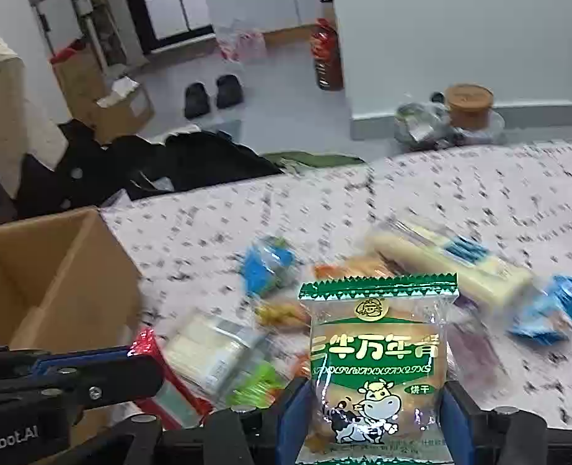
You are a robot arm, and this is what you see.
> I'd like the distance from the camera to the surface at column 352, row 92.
around 141.0 cm
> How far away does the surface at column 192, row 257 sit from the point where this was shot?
around 42.5 cm
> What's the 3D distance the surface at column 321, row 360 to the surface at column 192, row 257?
around 30.0 cm
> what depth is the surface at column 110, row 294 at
around 33.1 cm
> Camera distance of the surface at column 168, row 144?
around 117.9 cm
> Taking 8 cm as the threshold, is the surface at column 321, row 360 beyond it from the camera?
yes
